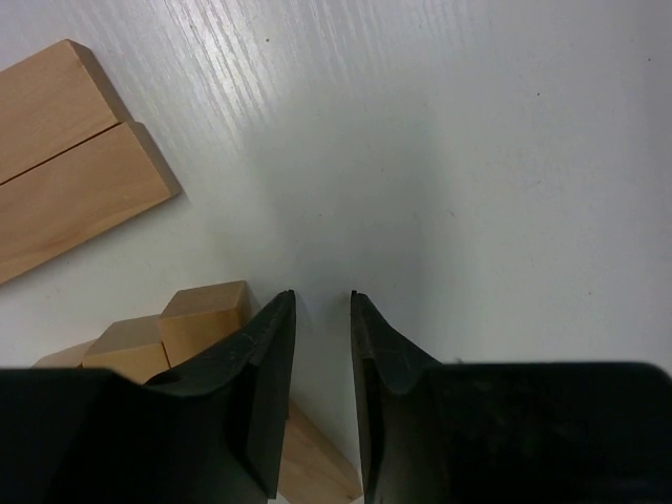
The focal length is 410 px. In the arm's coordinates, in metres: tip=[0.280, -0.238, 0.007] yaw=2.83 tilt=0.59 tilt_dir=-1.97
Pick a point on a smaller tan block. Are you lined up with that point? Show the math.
Smaller tan block: at (129, 349)
Spot straight below the gripper: (321, 297)
Error right in the picture ≈ -0.060 m
Error up in the picture ≈ -0.004 m
Picture right, in the arm's axes = (cos(yaw), sin(yaw)) = (cos(2.83), sin(2.83)) = (-0.952, 0.307)
Picture up, in the arm's axes = (-sin(yaw), cos(yaw)) = (-0.307, -0.952)
Move = error right × picture right + error up × picture up = -0.060 × (-0.952, 0.307) + (-0.004) × (-0.307, -0.952) = (0.058, -0.015) m
Goal = tip + move = (0.280, -0.238) + (0.058, -0.015) = (0.338, -0.253) m
Distance to move = √(0.058² + (-0.015)²) = 0.060 m
Lined up (within 0.02 m)? 0.060 ≥ 0.02, so no
